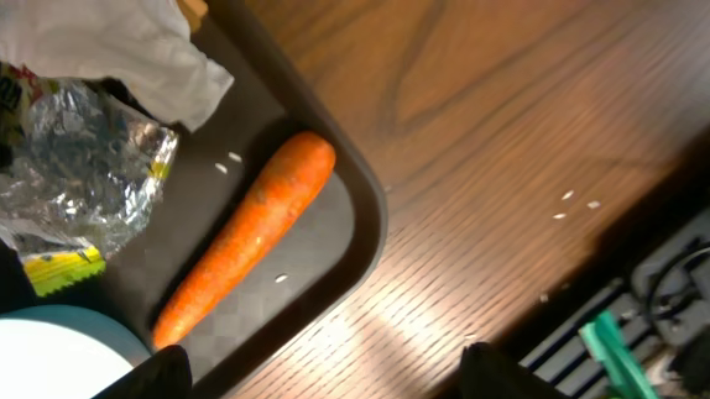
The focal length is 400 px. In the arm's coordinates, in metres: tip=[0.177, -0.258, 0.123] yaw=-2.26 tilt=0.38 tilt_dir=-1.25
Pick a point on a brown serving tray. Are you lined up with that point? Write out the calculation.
Brown serving tray: at (325, 255)
Going straight down, the gripper lands at: (277, 252)
Offset right in the picture ≈ 0.028 m
Offset up in the picture ≈ -0.003 m
Picture right, in the arm's axes = (cos(yaw), sin(yaw)) = (cos(-2.26), sin(-2.26)) = (-0.636, -0.772)
Picture up, in the arm's axes = (-sin(yaw), cos(yaw)) = (0.772, -0.636)
Move = offset right × picture right + offset up × picture up = 0.028 × (-0.636, -0.772) + (-0.003) × (0.772, -0.636) = (-0.020, -0.020) m
Goal = tip + move = (0.177, -0.258) + (-0.020, -0.020) = (0.157, -0.278) m
Distance to move = √((-0.020)² + (-0.020)²) = 0.028 m
Lined up (within 0.02 m)? 0.028 ≥ 0.02, so no
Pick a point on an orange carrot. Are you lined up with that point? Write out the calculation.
Orange carrot: at (297, 171)
Going straight down, the gripper lands at: (277, 252)
Offset right in the picture ≈ 0.009 m
Offset up in the picture ≈ 0.045 m
Picture right, in the arm's axes = (cos(yaw), sin(yaw)) = (cos(-2.26), sin(-2.26)) = (-0.636, -0.772)
Picture up, in the arm's axes = (-sin(yaw), cos(yaw)) = (0.772, -0.636)
Move = offset right × picture right + offset up × picture up = 0.009 × (-0.636, -0.772) + 0.045 × (0.772, -0.636) = (0.029, -0.036) m
Goal = tip + move = (0.177, -0.258) + (0.029, -0.036) = (0.206, -0.294) m
Distance to move = √(0.029² + (-0.036)²) = 0.046 m
Lined up (within 0.02 m)? 0.046 ≥ 0.02, so no
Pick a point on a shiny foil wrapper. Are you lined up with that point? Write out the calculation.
Shiny foil wrapper: at (74, 193)
Going straight down, the gripper lands at: (277, 252)
Offset right in the picture ≈ -0.089 m
Offset up in the picture ≈ 0.034 m
Picture right, in the arm's axes = (cos(yaw), sin(yaw)) = (cos(-2.26), sin(-2.26)) = (-0.636, -0.772)
Picture up, in the arm's axes = (-sin(yaw), cos(yaw)) = (0.772, -0.636)
Move = offset right × picture right + offset up × picture up = -0.089 × (-0.636, -0.772) + 0.034 × (0.772, -0.636) = (0.083, 0.047) m
Goal = tip + move = (0.177, -0.258) + (0.083, 0.047) = (0.260, -0.211) m
Distance to move = √(0.083² + 0.047²) = 0.095 m
Lined up (within 0.02 m)? 0.095 ≥ 0.02, so no
